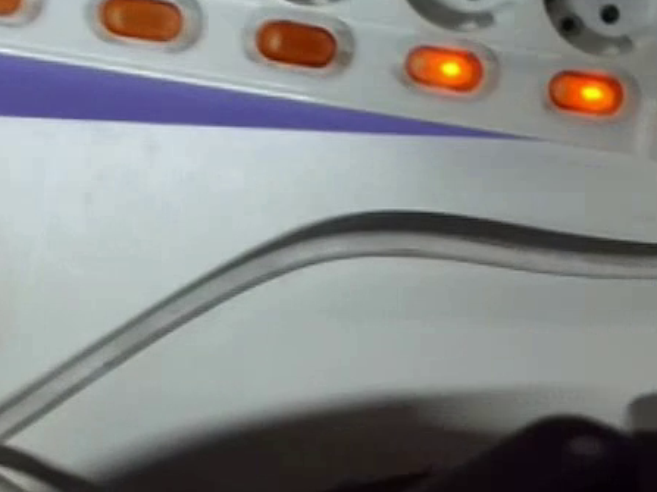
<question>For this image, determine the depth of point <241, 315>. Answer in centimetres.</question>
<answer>About 36.8 centimetres from the camera.</answer>
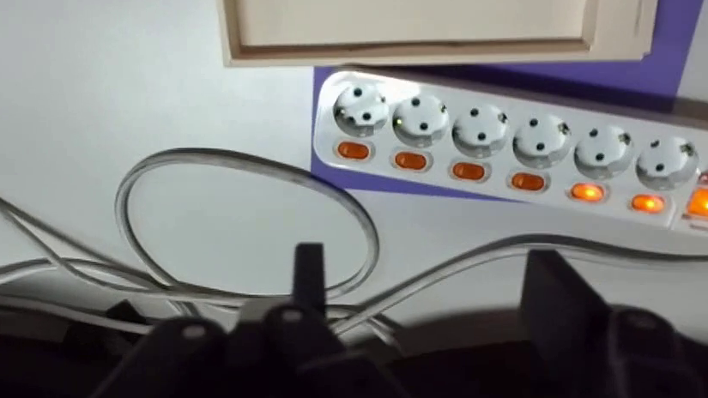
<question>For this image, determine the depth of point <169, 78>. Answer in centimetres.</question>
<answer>About 47.3 centimetres from the camera.</answer>
